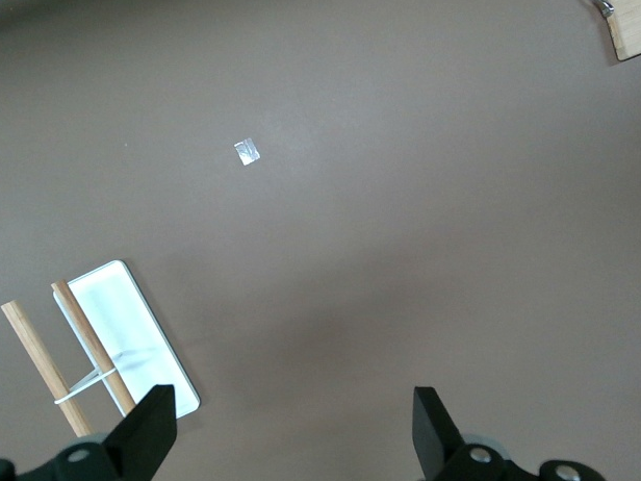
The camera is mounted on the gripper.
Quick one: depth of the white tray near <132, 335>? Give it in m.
Around 0.569 m
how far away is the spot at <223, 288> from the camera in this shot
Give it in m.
Around 0.565 m
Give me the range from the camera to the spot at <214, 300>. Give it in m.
Around 0.567 m
